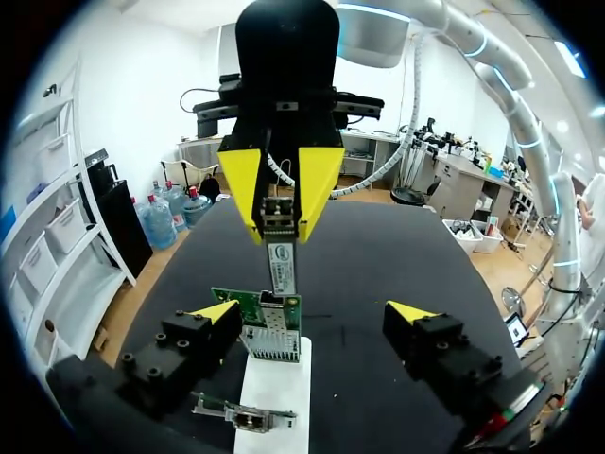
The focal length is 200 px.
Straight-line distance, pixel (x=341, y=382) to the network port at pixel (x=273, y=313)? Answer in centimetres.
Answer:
15.3 cm
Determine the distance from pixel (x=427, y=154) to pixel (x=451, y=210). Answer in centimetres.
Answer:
67.5 cm
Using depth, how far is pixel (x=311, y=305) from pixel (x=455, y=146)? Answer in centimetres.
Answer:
214.2 cm
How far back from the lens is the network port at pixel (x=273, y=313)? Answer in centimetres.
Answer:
13.4 cm
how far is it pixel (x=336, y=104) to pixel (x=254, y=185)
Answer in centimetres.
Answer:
9.1 cm
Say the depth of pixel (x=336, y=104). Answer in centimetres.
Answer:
12.9 cm
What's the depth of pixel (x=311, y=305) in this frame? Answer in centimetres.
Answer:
29.0 cm
